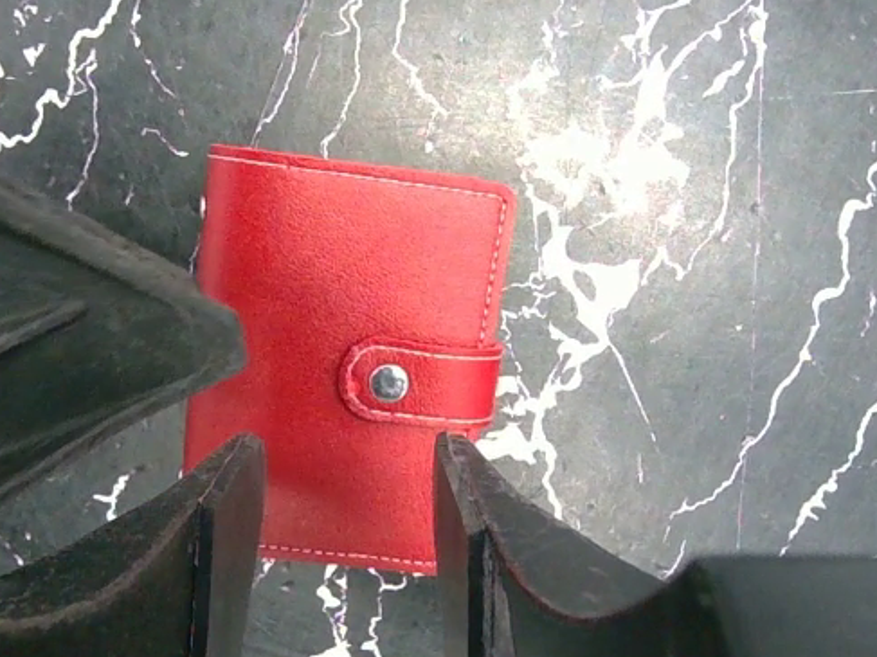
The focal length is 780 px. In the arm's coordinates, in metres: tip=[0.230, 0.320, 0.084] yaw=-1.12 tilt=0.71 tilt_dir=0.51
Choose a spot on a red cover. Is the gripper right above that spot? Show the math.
Red cover: at (348, 249)
Spot straight below the gripper: (360, 398)
Error right in the picture ≈ -0.002 m
Error up in the picture ≈ 0.037 m
Picture right, in the arm's axes = (cos(yaw), sin(yaw)) = (cos(-1.12), sin(-1.12)) = (0.436, -0.900)
Picture up, in the arm's axes = (-sin(yaw), cos(yaw)) = (0.900, 0.436)
Move = error right × picture right + error up × picture up = -0.002 × (0.436, -0.900) + 0.037 × (0.900, 0.436) = (0.032, 0.018) m
New position = tip + move = (0.230, 0.320) + (0.032, 0.018) = (0.262, 0.338) m
Length of the move = √(0.032² + 0.018²) = 0.037 m
Lined up (within 0.02 m)? 0.037 ≥ 0.02, so no
